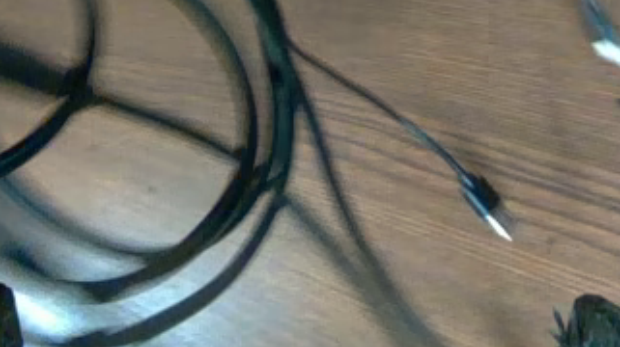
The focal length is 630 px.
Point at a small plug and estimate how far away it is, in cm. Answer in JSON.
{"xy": [481, 193], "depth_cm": 32.1}
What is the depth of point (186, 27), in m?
0.447
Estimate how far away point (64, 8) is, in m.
0.519
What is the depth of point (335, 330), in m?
0.345
